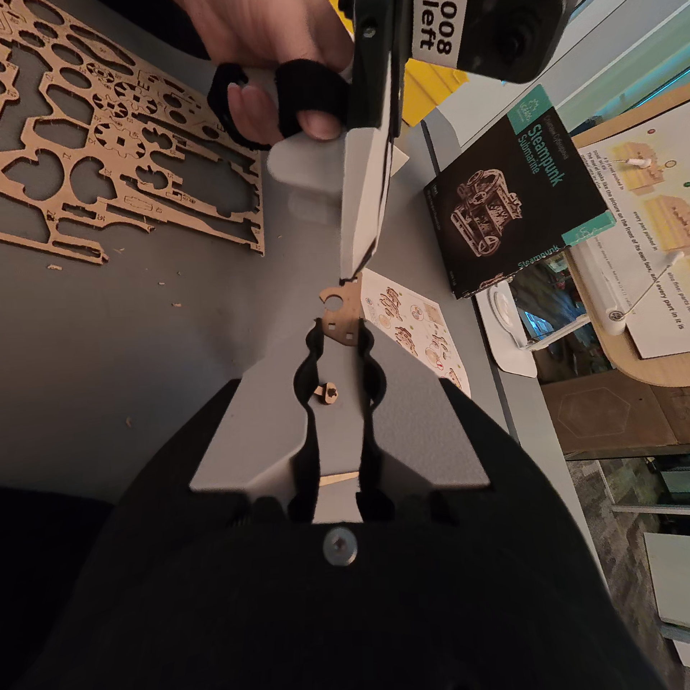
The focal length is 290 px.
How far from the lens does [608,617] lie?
4.6cm

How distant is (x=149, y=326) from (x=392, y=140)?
186 millimetres

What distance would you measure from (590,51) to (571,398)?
107.85 inches

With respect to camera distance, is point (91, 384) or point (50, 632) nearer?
point (50, 632)

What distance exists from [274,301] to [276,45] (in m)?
0.133

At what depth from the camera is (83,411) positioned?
123 millimetres

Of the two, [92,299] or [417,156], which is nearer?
[92,299]

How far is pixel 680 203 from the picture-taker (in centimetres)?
31.6

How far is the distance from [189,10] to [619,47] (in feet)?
11.674

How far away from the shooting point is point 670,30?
84.99 inches

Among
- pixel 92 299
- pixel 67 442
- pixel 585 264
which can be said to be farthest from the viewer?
pixel 585 264

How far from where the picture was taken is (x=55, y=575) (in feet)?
0.303

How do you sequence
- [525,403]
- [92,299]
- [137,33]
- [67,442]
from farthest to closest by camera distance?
[525,403] → [137,33] → [92,299] → [67,442]

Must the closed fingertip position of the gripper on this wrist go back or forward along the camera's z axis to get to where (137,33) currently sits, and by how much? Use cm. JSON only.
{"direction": "forward", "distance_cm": 5.4}

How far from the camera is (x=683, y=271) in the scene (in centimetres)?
30.0

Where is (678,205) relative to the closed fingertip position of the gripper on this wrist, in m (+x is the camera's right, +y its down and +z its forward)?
(0.366, -0.139, 0.163)

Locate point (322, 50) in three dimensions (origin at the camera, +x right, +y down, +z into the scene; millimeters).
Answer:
(-12, -159, 156)

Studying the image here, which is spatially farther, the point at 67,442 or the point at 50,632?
the point at 67,442

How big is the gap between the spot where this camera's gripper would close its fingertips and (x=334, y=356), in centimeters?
7.5

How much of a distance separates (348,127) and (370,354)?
103 millimetres

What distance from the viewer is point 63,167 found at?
0.478 ft

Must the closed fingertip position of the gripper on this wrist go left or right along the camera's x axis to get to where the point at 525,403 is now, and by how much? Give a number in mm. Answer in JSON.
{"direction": "right", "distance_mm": 274}

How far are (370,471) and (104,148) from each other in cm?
21.8

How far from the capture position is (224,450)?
0.072 metres

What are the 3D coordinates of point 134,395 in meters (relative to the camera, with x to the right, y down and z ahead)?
(-0.099, 0.024, 0.136)

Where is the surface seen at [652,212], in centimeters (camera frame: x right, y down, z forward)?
(34.6, -14.9, 32.6)

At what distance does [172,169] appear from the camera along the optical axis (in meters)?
0.189
